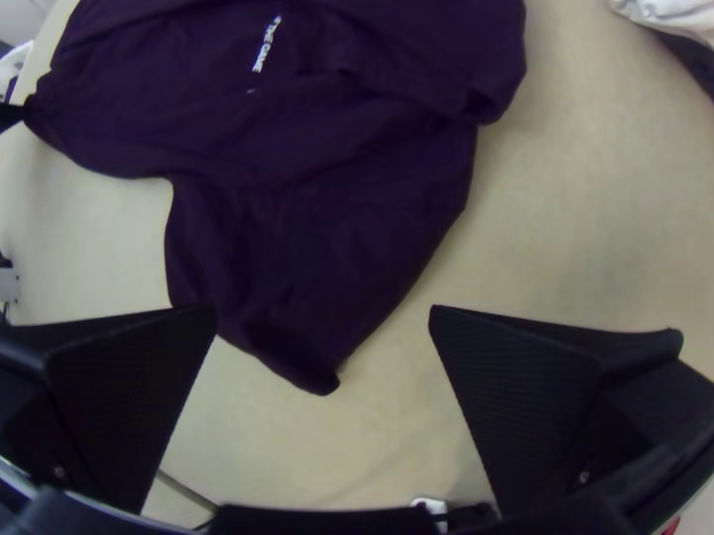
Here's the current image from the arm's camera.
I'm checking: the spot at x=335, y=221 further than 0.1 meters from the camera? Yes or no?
yes
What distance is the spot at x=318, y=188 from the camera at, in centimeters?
Maybe 21.9 centimeters.
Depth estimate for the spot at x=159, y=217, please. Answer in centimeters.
It's 26.2 centimeters away.
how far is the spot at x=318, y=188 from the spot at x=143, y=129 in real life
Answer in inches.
Somewhere around 7.8 inches.
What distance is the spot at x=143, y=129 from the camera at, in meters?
The camera is 0.259 meters from the spot at x=143, y=129.
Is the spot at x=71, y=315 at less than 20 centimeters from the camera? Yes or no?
no
